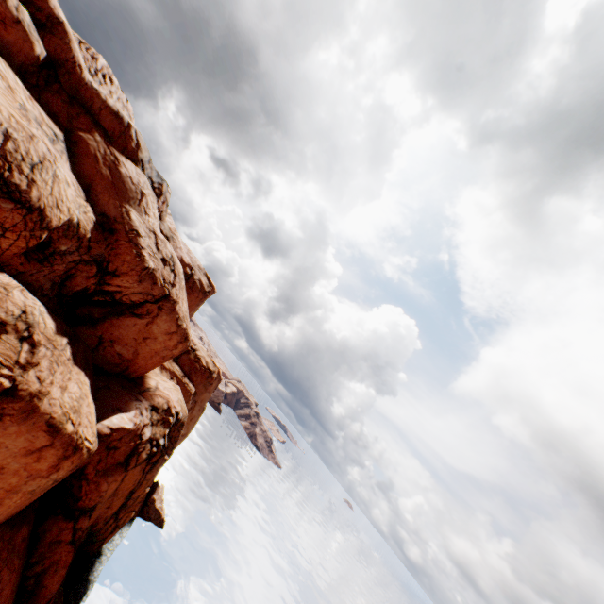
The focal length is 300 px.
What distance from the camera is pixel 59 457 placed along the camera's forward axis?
19.6 meters

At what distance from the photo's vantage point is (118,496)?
29.0 meters

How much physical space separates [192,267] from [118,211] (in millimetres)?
14150

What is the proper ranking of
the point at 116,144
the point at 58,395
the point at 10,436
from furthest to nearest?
the point at 116,144, the point at 58,395, the point at 10,436

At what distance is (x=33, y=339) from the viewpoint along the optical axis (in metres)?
18.2

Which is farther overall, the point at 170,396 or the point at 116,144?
the point at 170,396

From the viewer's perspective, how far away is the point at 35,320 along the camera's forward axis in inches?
728

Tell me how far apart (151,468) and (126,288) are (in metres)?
19.0

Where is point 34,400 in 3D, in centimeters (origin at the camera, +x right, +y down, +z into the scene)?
(-1571, 579, 1773)

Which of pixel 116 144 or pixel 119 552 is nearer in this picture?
pixel 116 144

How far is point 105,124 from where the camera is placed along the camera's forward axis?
1078 inches

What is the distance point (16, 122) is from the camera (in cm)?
1620

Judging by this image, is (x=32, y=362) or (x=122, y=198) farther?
(x=122, y=198)

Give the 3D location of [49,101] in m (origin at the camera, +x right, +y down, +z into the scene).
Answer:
(-19.47, -15.47, 23.30)

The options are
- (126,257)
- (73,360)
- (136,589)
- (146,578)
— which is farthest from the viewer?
(146,578)

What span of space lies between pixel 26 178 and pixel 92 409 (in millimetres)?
16577

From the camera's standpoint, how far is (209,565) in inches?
1876

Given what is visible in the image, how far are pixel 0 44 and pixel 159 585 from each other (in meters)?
54.3

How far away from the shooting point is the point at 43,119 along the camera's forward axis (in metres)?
21.5

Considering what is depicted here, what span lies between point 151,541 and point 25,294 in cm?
3977

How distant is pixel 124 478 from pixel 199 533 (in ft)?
110

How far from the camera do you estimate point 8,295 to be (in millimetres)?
17484

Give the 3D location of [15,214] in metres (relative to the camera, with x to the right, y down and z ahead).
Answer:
(-15.75, -4.80, 16.61)
